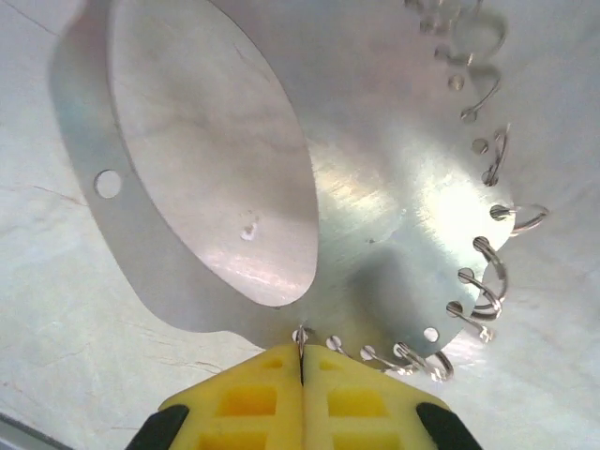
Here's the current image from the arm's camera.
Query: Distance of point x=549, y=430 from the lens?
Result: From the lens, point x=549, y=430 is about 13.7 centimeters away.
Query: how far is point x=177, y=52 from point x=16, y=383 in real life
Result: Going straight from point x=16, y=383 to point x=177, y=52 covers 21.1 centimeters.
Query: Depth check: which is nearer the camera, point x=177, y=52 or point x=513, y=44?
Result: When point x=177, y=52 and point x=513, y=44 are compared by distance to the camera, the closer is point x=513, y=44.
Query: What's the z-distance of point x=521, y=400 from the camera?
Result: From the lens, point x=521, y=400 is about 13.7 centimeters away.
